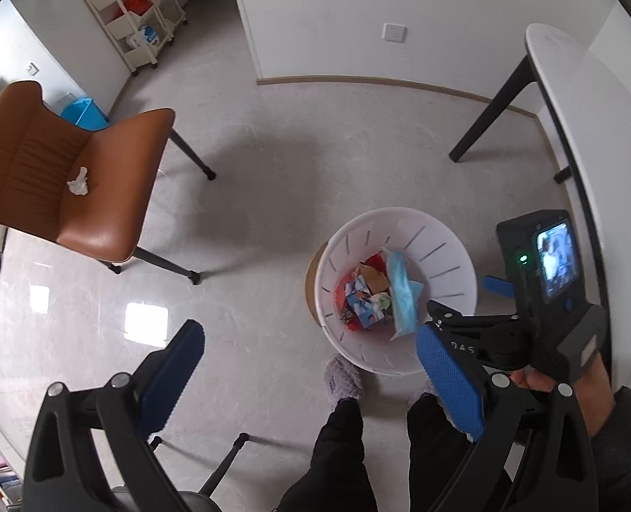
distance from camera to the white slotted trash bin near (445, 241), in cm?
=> 41.3 cm.
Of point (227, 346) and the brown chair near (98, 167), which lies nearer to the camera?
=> The brown chair near (98, 167), I think.
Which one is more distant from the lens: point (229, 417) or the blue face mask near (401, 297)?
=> Point (229, 417) is further away.
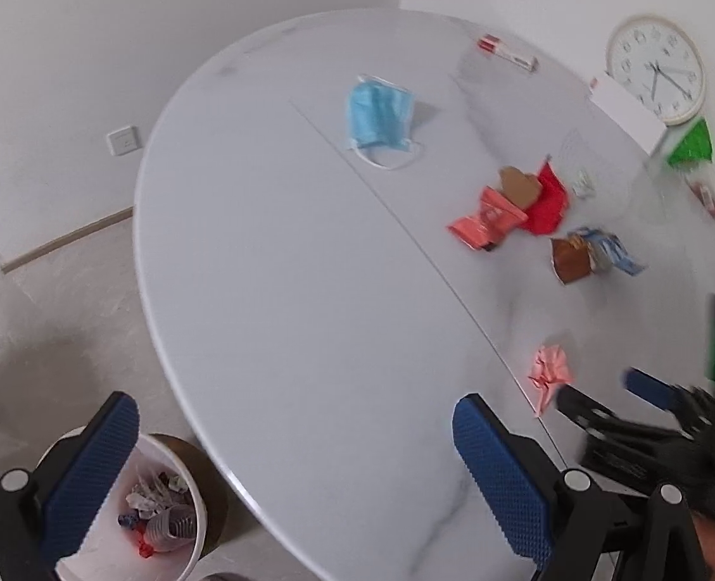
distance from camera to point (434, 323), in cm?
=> 32.2 cm.
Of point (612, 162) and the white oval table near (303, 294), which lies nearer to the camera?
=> The white oval table near (303, 294), I think.
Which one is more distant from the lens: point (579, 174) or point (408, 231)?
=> Point (579, 174) is further away.
